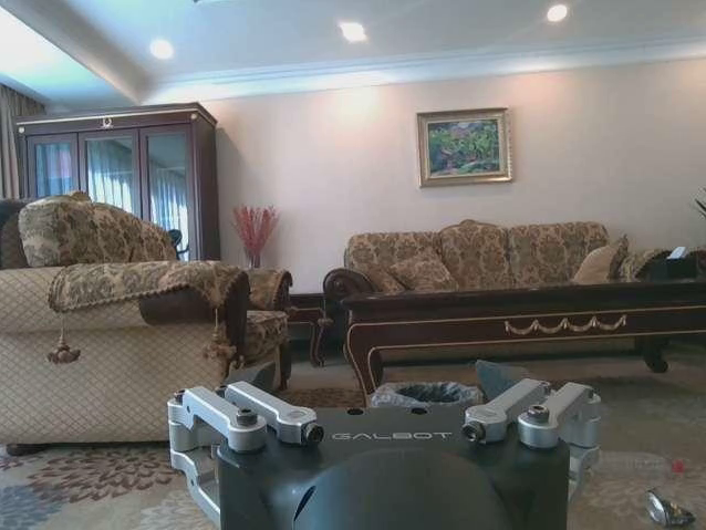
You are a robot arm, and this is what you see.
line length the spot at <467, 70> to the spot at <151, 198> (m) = 3.0
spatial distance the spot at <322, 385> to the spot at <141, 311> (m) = 1.3
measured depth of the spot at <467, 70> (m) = 3.9
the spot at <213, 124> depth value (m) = 4.0
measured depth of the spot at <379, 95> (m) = 4.0
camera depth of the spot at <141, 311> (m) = 1.4
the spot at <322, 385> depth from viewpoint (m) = 2.5
